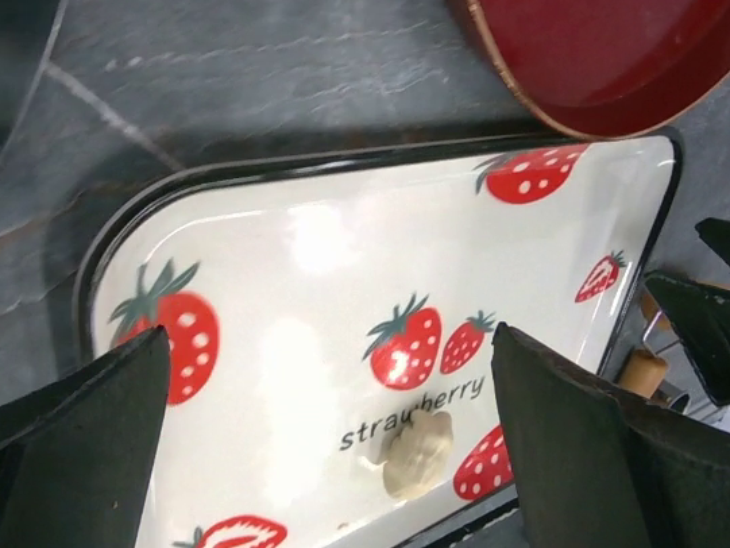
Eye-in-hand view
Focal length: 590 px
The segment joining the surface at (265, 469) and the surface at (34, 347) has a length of 13.2 cm.
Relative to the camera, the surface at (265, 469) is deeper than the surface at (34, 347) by 9.5 cm.
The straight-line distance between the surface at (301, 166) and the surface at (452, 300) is 13.3 cm.
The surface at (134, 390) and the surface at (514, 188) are 22.8 cm apart.
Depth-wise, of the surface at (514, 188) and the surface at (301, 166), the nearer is the surface at (301, 166).
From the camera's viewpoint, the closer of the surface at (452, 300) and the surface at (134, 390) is the surface at (134, 390).
